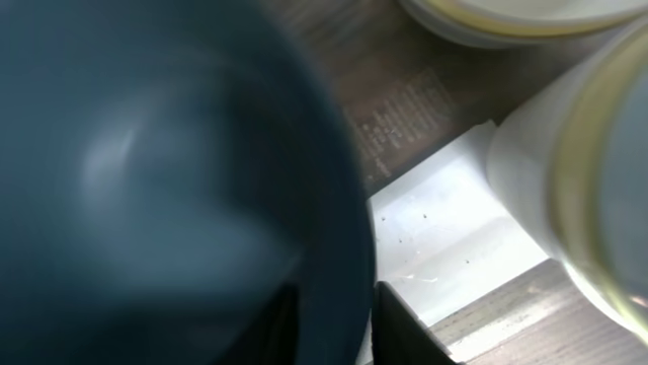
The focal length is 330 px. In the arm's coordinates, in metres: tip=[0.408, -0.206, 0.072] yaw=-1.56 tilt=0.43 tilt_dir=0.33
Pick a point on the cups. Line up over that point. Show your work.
Cups: at (586, 173)
Spot straight below the gripper: (345, 240)
Error right in the picture ~ 0.060 m
Error up in the picture ~ 0.036 m
Picture right, in the arm's axes = (cos(yaw), sin(yaw)) = (cos(-1.56), sin(-1.56)) = (0.011, -1.000)
Picture up, in the arm's axes = (-sin(yaw), cos(yaw)) = (1.000, 0.011)
Move = error right * picture right + error up * picture up = 0.060 * (0.011, -1.000) + 0.036 * (1.000, 0.011) = (0.037, -0.060) m
New position = tip + move = (0.408, -0.206) + (0.037, -0.060) = (0.445, -0.266) m
Distance to move = sqrt(0.037**2 + (-0.060)**2) = 0.070 m
Lined up before the move (within 0.02 m)? 0.070 >= 0.02, so no
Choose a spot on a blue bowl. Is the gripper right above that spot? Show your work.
Blue bowl: at (152, 173)
Spot straight below the gripper: (345, 240)
Error right in the picture ~ -0.096 m
Error up in the picture ~ 0.034 m
Picture right, in the arm's axes = (cos(yaw), sin(yaw)) = (cos(-1.56), sin(-1.56)) = (0.011, -1.000)
Picture up, in the arm's axes = (-sin(yaw), cos(yaw)) = (1.000, 0.011)
Move = error right * picture right + error up * picture up = -0.096 * (0.011, -1.000) + 0.034 * (1.000, 0.011) = (0.033, 0.096) m
New position = tip + move = (0.408, -0.206) + (0.033, 0.096) = (0.441, -0.110) m
Distance to move = sqrt(0.033**2 + 0.096**2) = 0.102 m
Lined up (within 0.02 m)? 0.102 >= 0.02, so no
